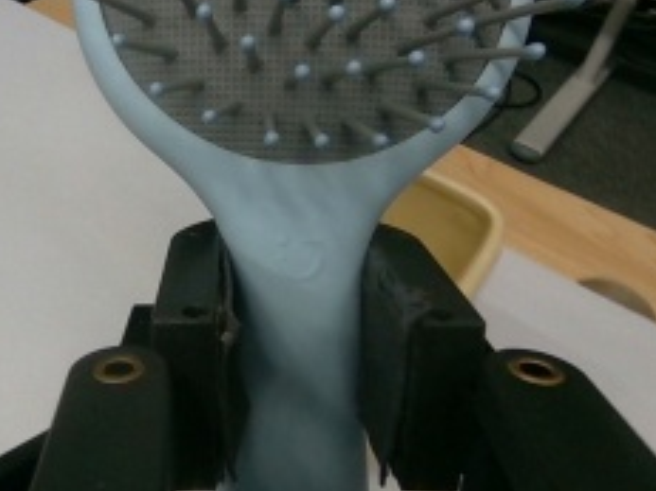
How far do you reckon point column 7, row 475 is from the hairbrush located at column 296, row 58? Close to 2.5 inches.
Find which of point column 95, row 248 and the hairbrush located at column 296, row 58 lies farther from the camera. That would be point column 95, row 248.
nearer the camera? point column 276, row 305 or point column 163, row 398 Point column 163, row 398 sits closer.
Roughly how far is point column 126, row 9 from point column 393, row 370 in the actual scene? Best guess: 2.3 inches.
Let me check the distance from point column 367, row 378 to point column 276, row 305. roughly 0.7 inches
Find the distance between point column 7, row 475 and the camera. 2.4 inches, roughly.
